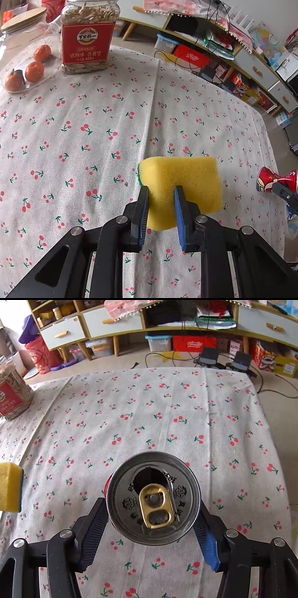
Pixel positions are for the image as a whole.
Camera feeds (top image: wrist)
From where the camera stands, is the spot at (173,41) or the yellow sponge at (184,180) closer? yellow sponge at (184,180)
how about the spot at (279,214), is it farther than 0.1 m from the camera Yes
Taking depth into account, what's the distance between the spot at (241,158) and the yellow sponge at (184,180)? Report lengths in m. 0.218
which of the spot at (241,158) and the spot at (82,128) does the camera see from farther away spot at (241,158)
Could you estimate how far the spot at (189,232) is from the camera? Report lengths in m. 0.065
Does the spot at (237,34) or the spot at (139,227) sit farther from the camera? spot at (237,34)
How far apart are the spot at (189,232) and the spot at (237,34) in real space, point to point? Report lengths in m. 1.205
